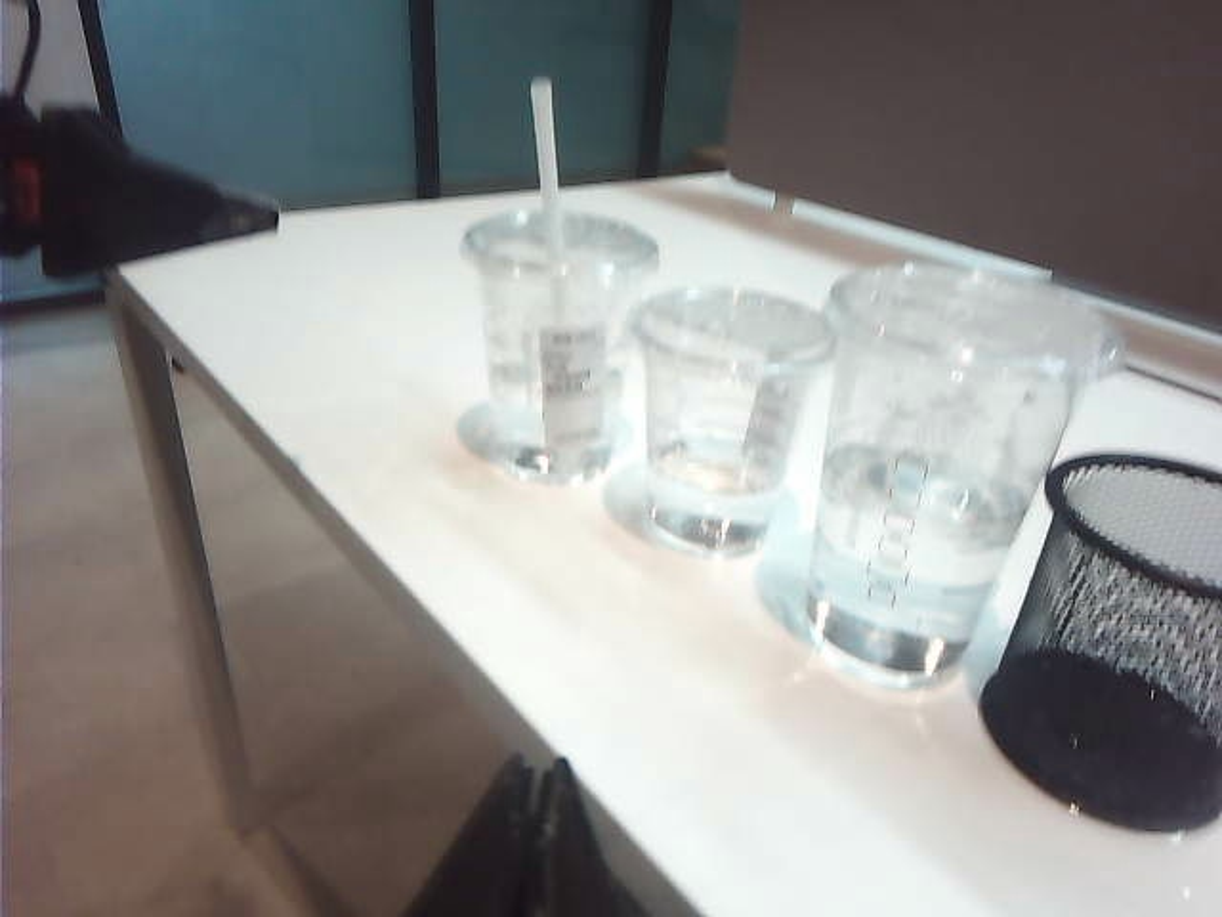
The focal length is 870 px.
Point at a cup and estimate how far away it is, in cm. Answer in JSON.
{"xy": [732, 354], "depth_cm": 35.2}
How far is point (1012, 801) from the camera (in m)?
0.29
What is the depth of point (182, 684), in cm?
130.5
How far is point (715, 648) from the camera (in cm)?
35.0
